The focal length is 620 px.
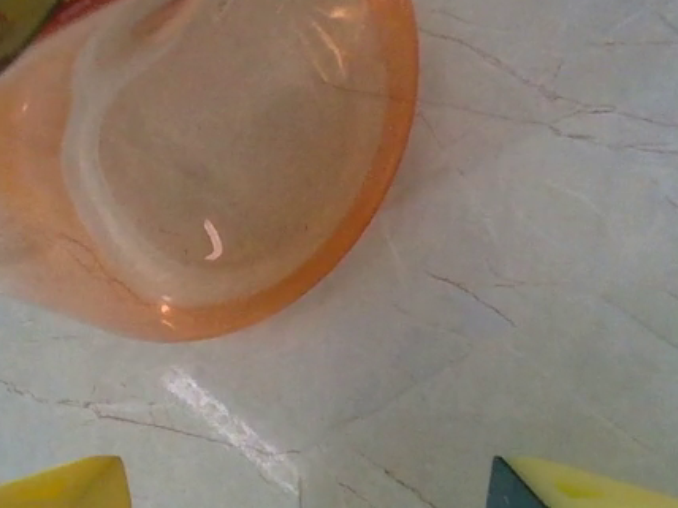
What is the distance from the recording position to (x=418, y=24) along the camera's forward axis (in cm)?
13.0

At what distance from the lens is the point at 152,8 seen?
0.149 metres

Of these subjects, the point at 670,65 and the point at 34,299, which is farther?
the point at 34,299

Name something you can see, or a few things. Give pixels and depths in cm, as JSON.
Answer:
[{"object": "server", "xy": [244, 140], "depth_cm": 13.7}]

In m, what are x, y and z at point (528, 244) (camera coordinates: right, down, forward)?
(0.035, -0.002, 0.117)

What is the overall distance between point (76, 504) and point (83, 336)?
8.5 centimetres

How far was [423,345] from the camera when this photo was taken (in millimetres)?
121

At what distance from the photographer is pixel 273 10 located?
0.139m

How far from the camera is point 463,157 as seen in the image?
0.123 metres

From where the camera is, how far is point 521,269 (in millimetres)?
117

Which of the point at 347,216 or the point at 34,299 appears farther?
the point at 34,299

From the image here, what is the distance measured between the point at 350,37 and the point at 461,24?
0.023 m

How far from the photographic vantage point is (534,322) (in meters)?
0.115

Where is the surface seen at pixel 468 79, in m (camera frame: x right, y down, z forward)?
(0.025, -0.035, 0.125)

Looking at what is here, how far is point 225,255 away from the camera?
136mm

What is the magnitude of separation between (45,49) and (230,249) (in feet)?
0.263

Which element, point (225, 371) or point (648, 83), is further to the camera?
point (225, 371)
